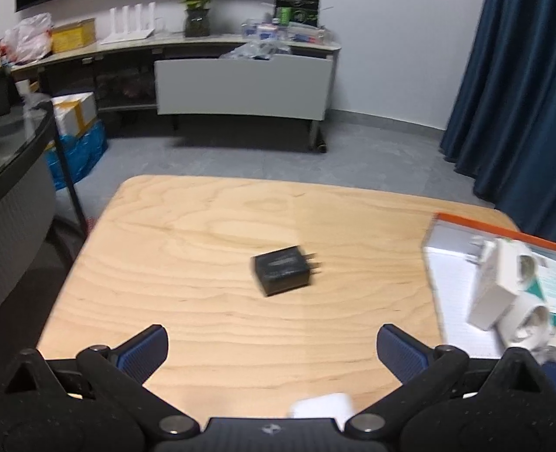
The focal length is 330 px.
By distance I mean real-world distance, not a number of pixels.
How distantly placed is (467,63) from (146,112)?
5.425 feet

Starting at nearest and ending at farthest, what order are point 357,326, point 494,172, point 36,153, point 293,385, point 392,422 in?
point 392,422 < point 293,385 < point 357,326 < point 36,153 < point 494,172

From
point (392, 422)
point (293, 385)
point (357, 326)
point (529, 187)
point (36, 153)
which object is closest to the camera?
point (392, 422)

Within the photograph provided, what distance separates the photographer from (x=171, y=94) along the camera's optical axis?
1.012 metres

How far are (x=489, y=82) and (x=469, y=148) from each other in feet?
1.091

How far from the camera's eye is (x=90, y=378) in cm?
7.2

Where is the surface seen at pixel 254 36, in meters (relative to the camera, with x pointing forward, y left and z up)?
(1.073, 0.087, 0.714)

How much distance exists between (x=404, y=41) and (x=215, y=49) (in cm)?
89.6

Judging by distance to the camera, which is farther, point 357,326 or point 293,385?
point 357,326

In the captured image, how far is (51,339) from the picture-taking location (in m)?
0.209

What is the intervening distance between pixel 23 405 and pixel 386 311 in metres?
0.276

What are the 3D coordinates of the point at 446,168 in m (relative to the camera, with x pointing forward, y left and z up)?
(1.408, -0.812, 0.294)

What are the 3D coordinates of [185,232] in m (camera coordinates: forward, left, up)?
(0.323, 0.094, -0.006)

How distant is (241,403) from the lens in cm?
19.9

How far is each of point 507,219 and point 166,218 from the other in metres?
0.485

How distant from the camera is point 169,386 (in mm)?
200

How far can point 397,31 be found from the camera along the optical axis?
126.5 cm

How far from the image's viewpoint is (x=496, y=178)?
3.805ft

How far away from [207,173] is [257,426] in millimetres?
1109

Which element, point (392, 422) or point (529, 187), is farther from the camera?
point (529, 187)

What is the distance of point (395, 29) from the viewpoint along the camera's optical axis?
1.258 metres

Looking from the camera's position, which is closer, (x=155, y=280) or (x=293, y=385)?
(x=293, y=385)

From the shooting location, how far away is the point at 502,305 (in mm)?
235
